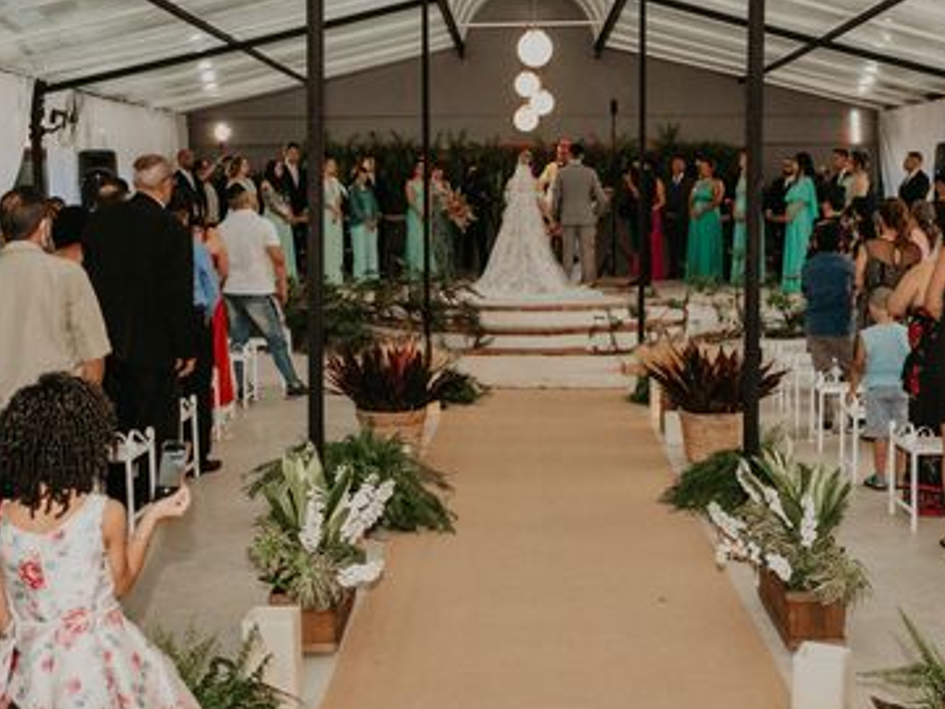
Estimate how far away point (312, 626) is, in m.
5.367
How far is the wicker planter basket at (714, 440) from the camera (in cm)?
875.8
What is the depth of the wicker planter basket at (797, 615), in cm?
538.3
